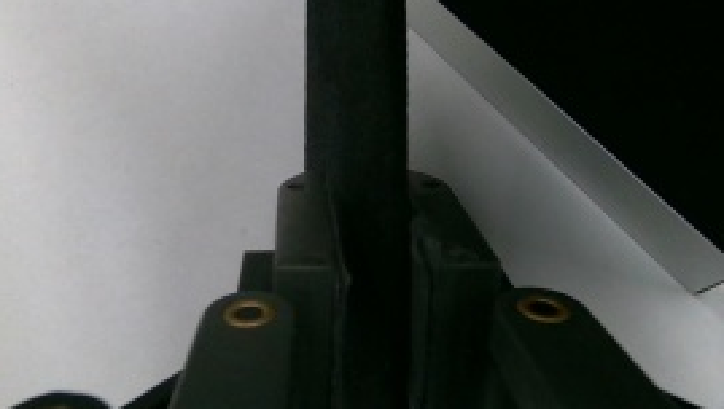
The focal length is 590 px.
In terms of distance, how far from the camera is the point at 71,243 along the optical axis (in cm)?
14.7

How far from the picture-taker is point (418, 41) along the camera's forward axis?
17.6cm

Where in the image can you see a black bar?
[356,125]

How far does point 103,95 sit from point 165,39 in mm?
27

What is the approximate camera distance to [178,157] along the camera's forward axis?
0.520ft

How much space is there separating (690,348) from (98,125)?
16.2 centimetres

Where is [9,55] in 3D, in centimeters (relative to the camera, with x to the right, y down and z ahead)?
(-11.1, -4.7, 17.3)

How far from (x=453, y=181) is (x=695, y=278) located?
5.9cm

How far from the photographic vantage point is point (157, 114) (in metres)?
0.164

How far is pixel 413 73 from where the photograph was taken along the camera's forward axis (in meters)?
0.172

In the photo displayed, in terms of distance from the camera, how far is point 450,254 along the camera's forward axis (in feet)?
0.262

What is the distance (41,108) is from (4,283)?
54 millimetres

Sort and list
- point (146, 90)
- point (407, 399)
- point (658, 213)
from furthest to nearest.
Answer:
point (146, 90) → point (658, 213) → point (407, 399)

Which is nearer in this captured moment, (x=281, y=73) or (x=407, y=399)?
(x=407, y=399)

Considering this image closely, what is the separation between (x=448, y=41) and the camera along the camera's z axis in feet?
0.535

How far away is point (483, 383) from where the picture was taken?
0.081 metres

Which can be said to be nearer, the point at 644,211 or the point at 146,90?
the point at 644,211

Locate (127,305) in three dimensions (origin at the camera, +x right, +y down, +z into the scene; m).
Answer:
(-0.058, 0.025, 0.141)
